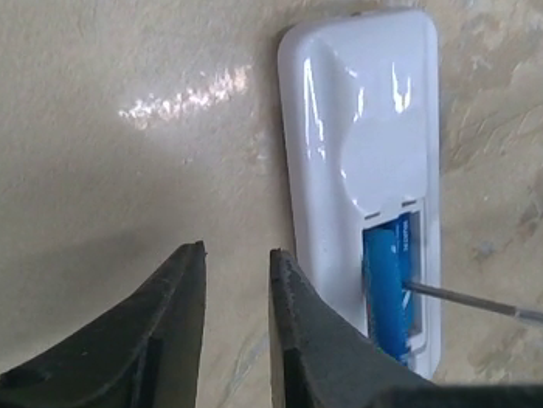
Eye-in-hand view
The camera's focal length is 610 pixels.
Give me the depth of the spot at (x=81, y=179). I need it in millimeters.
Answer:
The spot at (x=81, y=179) sits about 157 mm away.
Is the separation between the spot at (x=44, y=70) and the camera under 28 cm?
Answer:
Yes.
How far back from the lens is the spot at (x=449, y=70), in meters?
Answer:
Approximately 0.198 m.
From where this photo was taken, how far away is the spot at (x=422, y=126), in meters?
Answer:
Roughly 0.176 m from the viewpoint.
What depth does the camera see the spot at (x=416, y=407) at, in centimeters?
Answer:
That's 3.5 cm.
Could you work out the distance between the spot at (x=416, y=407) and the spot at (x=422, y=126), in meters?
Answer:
Close to 0.149 m.
